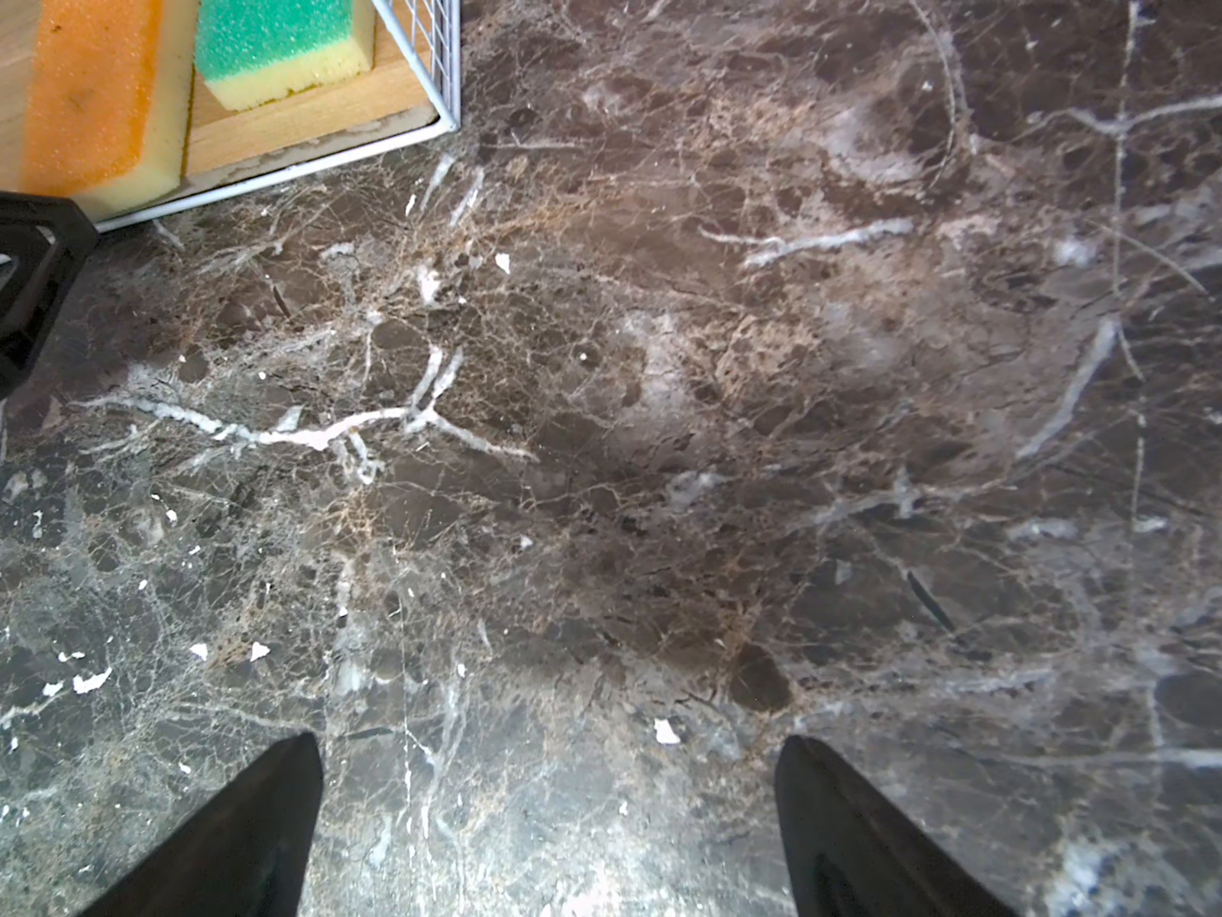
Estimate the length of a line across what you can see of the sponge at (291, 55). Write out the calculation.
Physical size ≈ 7.2 cm
Edge pixels: (195, 55), (372, 55)
Size in the image = 372 - 195 = 177 px
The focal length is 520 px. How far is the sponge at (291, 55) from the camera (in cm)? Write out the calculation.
Distance = focal length * physical size / size in the image = 520 * 7.2 / 177 = 21.2 cm
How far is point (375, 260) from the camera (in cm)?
20.8
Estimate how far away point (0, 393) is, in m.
0.166
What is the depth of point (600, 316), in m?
0.178
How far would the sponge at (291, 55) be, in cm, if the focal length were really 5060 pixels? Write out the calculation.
Distance = focal length * physical size / size in the image = 5060 * 7.2 / 177 = 205.8 cm
